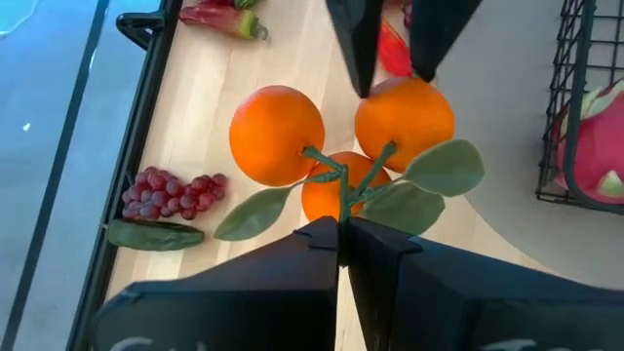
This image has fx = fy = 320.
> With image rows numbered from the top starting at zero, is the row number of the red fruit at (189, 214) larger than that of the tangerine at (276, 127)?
yes
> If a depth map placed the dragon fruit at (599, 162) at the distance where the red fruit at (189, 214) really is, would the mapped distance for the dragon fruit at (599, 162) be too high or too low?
too high
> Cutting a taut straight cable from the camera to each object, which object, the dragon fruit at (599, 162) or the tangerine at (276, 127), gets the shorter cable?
the tangerine
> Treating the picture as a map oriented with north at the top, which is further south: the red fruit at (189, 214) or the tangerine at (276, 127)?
the red fruit
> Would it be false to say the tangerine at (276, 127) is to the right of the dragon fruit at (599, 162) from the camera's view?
yes
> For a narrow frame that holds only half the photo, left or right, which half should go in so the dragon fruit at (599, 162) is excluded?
left
